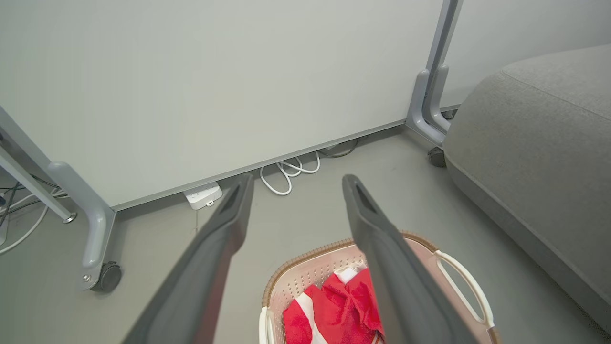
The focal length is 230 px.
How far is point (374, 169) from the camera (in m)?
0.731
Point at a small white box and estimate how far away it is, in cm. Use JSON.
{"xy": [202, 195], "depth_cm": 66.1}
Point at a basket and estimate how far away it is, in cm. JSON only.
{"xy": [306, 270], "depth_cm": 39.7}
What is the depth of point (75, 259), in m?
0.571
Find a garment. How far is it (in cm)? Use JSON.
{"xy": [331, 317], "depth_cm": 35.2}
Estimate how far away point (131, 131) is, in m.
0.489
